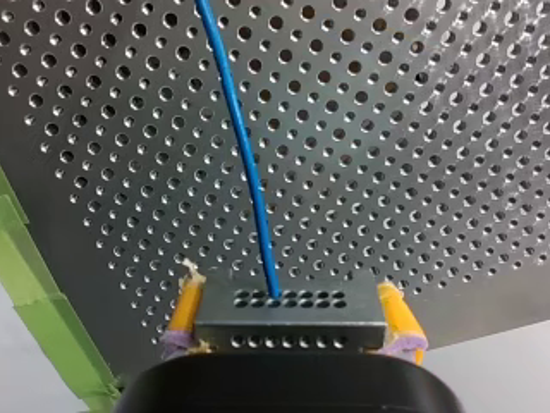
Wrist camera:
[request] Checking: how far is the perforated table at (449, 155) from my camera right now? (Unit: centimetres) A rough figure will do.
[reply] Roughly 36 cm.
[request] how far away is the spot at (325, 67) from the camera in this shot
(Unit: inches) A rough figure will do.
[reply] Roughly 13 in.
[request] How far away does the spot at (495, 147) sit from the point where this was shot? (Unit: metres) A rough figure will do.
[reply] Roughly 0.36 m.
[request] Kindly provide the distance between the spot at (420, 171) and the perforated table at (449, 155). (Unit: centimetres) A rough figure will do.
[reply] Roughly 2 cm.
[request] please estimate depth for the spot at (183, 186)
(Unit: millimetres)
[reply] Roughly 368 mm.
